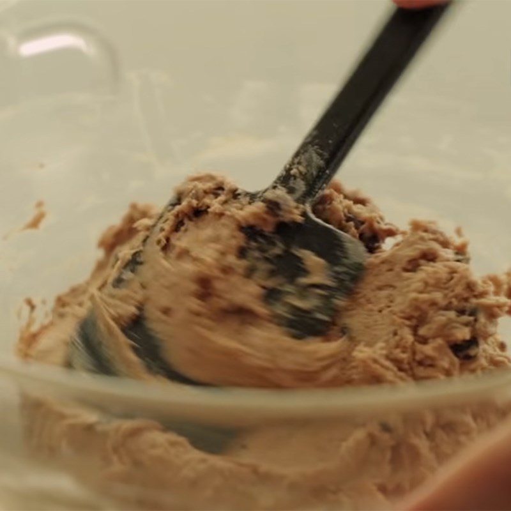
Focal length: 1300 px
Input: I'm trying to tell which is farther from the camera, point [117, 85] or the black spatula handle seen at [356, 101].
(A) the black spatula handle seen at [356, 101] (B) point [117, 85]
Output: (B) point [117, 85]
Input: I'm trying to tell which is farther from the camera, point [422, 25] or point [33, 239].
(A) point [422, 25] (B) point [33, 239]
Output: (B) point [33, 239]
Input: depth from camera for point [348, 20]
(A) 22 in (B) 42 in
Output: (A) 22 in
